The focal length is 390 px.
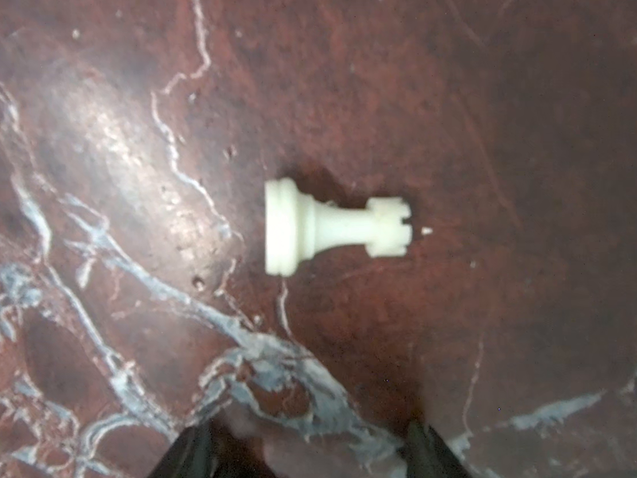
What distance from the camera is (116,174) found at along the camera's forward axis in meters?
0.083

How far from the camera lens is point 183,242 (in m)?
0.087

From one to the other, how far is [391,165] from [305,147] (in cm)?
1.9

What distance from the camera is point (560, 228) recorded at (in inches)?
3.38

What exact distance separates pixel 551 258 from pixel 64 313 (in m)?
0.113

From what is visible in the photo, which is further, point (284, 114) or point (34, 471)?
point (34, 471)

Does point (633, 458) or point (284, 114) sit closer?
point (284, 114)

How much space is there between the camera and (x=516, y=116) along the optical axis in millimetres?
80

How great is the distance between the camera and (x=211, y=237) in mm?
86

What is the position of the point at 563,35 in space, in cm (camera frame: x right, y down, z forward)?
(4.7, -3.7, 7.6)

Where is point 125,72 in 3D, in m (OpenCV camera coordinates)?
(-0.040, -0.032, 0.077)

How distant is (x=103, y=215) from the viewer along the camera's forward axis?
0.085 m

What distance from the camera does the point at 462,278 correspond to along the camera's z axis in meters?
0.089

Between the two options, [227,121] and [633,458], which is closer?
[227,121]

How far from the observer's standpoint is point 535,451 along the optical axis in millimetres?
100

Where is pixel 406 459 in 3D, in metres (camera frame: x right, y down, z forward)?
(0.022, 0.052, 0.101)

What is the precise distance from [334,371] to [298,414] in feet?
0.047

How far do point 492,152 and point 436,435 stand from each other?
0.060 metres

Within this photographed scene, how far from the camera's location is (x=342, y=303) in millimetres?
90

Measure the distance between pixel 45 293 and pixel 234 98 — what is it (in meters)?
0.063
